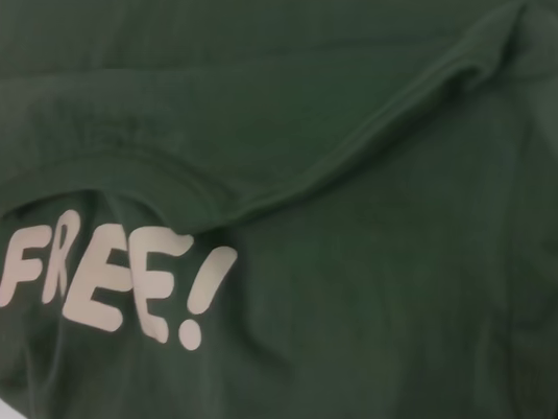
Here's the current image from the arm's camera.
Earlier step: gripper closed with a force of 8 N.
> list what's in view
dark green garment with pale printed lettering
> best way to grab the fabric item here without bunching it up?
pinch a free edge, lift gently
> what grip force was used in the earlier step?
8 N
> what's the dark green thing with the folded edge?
a piece of clothing, likely a T-shirt
> I'd like the distance from the camera to the spot at (184, 191). (Unit: m)
Its depth is about 0.324 m.
